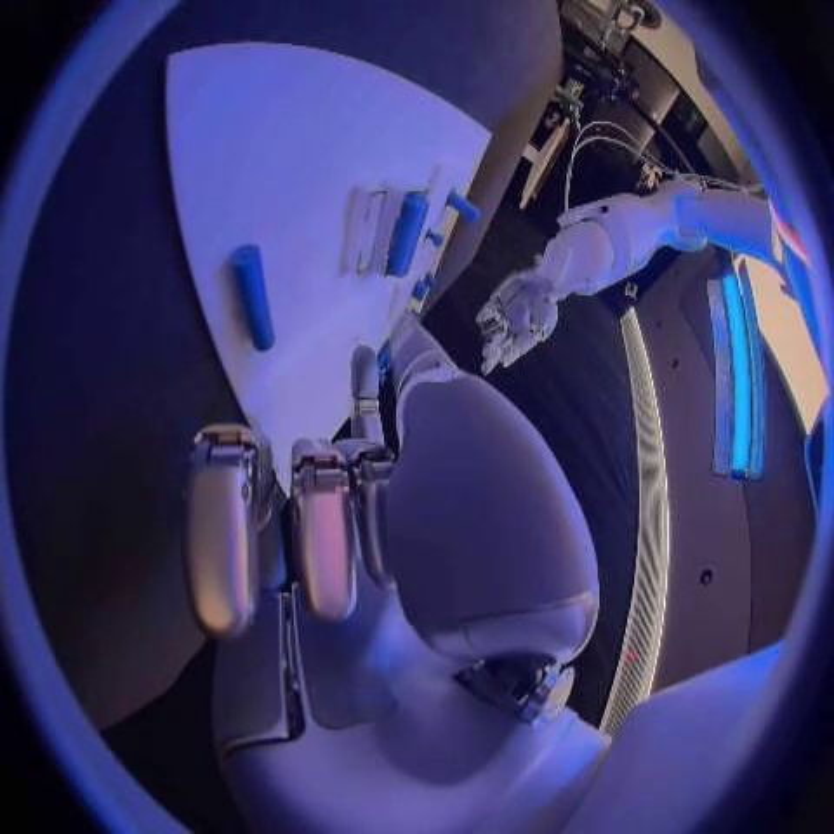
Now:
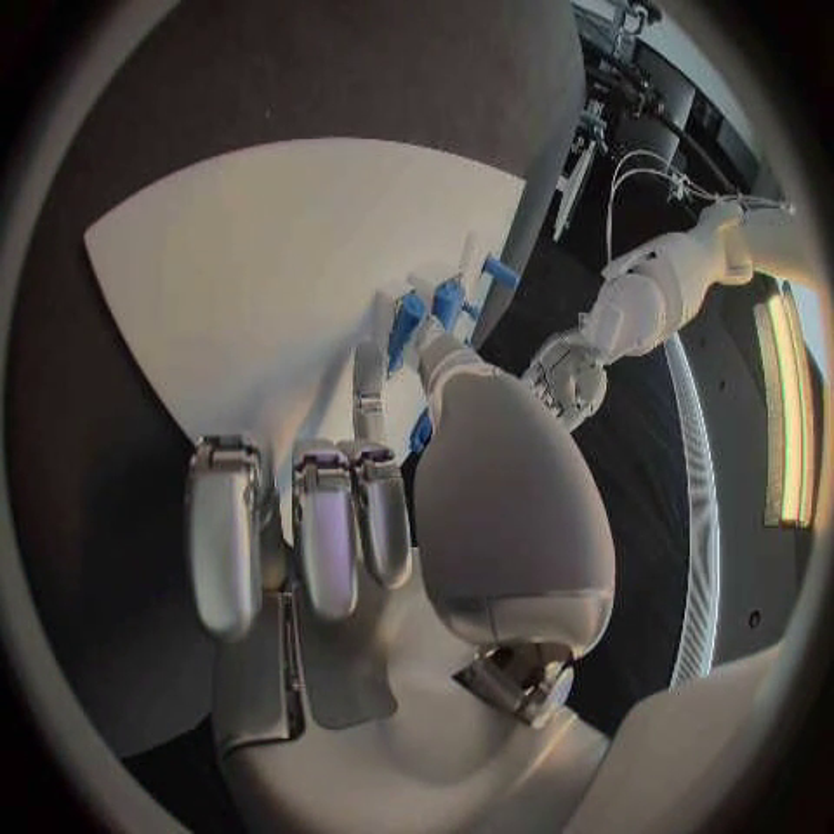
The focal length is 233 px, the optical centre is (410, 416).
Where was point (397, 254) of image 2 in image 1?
[376, 160]
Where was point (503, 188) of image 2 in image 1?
[470, 132]
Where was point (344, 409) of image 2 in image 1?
[320, 293]
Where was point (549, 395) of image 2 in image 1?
[505, 321]
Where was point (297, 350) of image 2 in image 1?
[293, 212]
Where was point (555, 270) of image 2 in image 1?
[519, 235]
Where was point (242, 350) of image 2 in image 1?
[254, 192]
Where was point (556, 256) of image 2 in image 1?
[521, 222]
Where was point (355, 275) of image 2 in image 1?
[343, 165]
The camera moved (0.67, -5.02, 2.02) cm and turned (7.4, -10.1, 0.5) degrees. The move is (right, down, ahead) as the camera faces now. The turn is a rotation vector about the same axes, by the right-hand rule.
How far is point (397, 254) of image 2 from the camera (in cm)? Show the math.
Same point in image 1: (376, 160)
Lens distortion: too large to triangulate
Depth by eye ≈ 12.2 cm
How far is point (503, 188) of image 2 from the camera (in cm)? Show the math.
Same point in image 1: (470, 132)
Lens distortion: too large to triangulate
Depth by eye ≈ 18.9 cm
